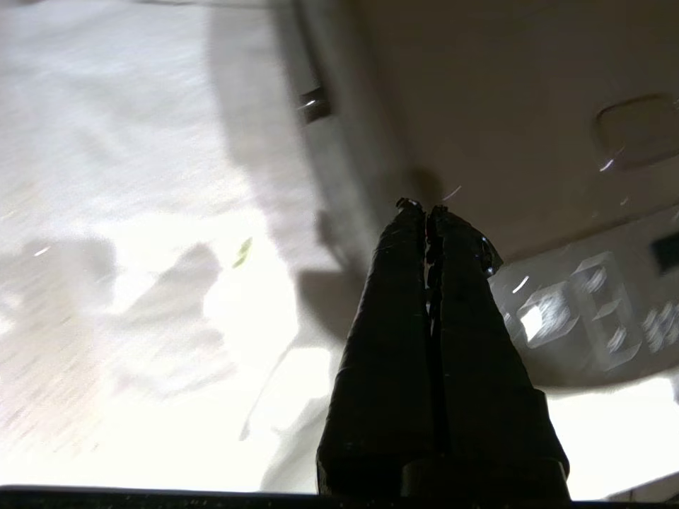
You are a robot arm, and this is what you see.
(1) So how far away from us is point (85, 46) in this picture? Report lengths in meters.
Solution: ~0.399 m
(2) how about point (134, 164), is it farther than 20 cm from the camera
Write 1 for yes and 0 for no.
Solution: 1
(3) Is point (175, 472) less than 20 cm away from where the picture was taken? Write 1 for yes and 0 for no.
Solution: 0
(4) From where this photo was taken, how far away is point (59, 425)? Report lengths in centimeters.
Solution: ~32.9 cm
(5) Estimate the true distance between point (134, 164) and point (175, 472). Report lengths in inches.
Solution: ~9.2 in
